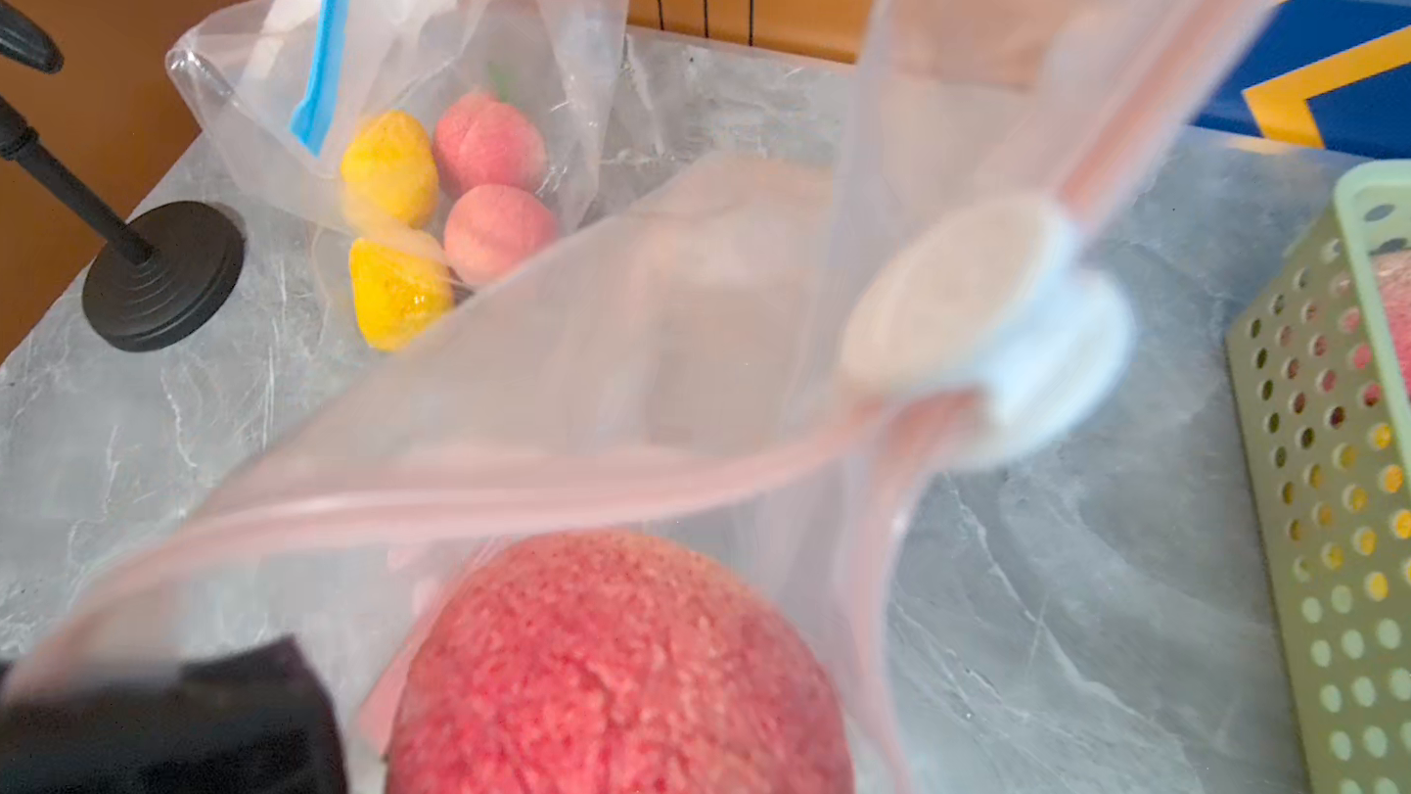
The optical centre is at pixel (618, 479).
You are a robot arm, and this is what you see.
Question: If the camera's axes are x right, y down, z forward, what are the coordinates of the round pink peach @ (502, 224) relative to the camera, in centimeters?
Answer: (-5.8, -12.4, 36.3)

